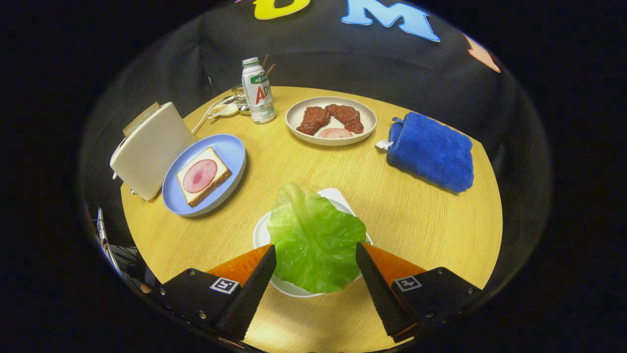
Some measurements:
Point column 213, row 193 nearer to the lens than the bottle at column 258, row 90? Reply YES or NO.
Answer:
YES
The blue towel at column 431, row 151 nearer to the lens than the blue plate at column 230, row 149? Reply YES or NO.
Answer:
YES
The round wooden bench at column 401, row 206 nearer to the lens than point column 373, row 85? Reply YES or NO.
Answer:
YES
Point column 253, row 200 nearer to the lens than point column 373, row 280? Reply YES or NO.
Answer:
NO
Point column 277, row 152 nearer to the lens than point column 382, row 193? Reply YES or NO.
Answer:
NO
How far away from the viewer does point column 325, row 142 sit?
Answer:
27.5 centimetres
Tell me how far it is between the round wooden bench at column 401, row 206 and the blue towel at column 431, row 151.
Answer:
11.7 centimetres
